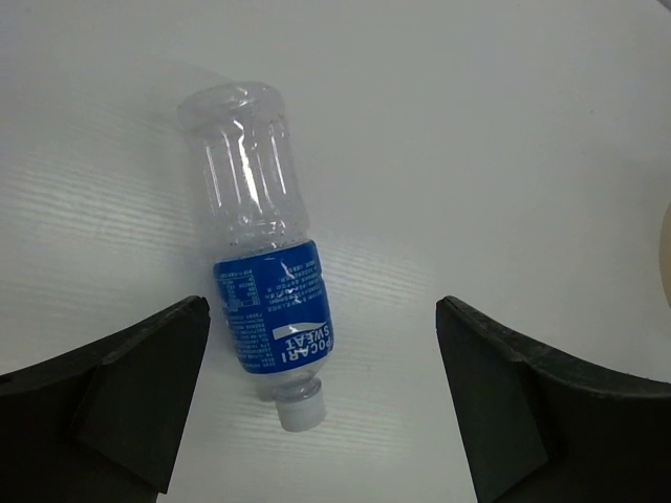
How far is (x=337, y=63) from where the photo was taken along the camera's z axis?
31.1 cm

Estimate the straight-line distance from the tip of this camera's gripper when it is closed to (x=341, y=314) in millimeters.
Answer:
161

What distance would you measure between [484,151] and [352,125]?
13.6 cm

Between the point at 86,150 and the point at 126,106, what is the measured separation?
0.118 ft

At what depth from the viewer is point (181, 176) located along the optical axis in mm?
262

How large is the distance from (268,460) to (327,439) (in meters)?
0.04

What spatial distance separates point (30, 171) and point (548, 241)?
0.42 m

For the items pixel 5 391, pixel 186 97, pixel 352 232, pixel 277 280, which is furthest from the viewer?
pixel 352 232

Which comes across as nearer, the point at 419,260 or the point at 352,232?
the point at 352,232

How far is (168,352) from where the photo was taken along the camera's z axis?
11.5cm

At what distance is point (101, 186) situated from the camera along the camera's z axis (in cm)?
24.3

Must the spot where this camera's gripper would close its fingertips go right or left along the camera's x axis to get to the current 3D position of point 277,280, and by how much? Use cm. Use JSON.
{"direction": "left", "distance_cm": 2.8}

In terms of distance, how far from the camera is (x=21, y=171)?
0.23m

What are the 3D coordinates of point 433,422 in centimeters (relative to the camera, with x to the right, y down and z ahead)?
(8.0, 13.9, 34.3)

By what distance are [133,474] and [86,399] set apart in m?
0.03

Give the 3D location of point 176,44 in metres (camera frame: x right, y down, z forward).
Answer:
(-0.104, -0.137, 0.262)

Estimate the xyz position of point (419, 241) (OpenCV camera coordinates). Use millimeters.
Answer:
(67, -13, 339)

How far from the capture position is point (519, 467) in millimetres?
85

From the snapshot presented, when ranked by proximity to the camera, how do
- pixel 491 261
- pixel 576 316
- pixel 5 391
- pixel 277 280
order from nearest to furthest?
pixel 5 391 < pixel 277 280 < pixel 491 261 < pixel 576 316

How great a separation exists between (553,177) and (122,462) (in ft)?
1.43

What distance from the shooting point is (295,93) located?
29.6 centimetres

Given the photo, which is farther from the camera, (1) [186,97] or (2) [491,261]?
(2) [491,261]

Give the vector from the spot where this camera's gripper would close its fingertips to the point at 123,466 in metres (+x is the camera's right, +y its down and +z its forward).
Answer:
(-0.043, 0.031, -0.058)

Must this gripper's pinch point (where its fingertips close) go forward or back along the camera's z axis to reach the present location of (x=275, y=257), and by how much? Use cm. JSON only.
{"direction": "forward", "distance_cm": 7.9}

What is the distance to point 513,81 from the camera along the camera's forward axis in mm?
392

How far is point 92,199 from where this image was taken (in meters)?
0.24

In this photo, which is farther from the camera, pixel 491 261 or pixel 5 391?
pixel 491 261
